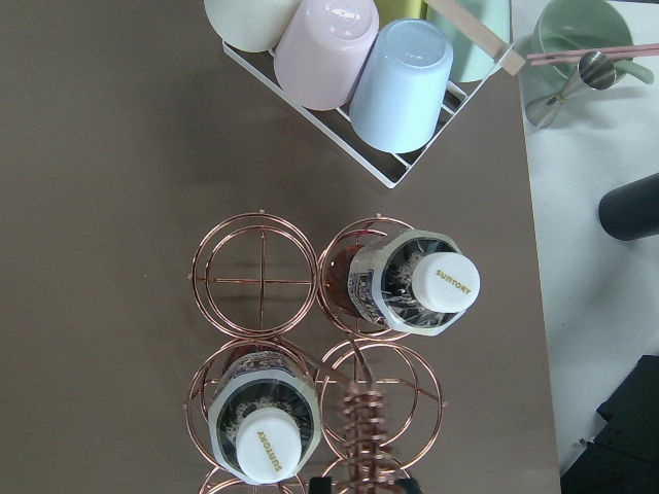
Query: Give me the difference in range between point <509, 49> and point <392, 281>, the first being farther. [m] Digits only.
Result: 0.061
